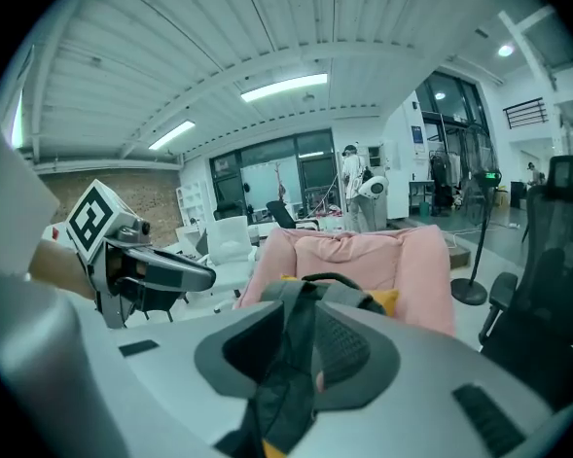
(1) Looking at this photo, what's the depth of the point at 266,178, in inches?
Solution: Roughly 154.5 in.
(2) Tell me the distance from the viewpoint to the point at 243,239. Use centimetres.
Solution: Roughly 149.4 cm.
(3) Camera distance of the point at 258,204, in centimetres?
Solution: Roughly 414.6 cm.
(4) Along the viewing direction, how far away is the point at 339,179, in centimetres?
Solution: Roughly 331.1 cm.
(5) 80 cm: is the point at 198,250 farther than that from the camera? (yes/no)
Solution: Yes.
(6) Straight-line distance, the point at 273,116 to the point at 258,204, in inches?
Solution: Roughly 91.8 in.
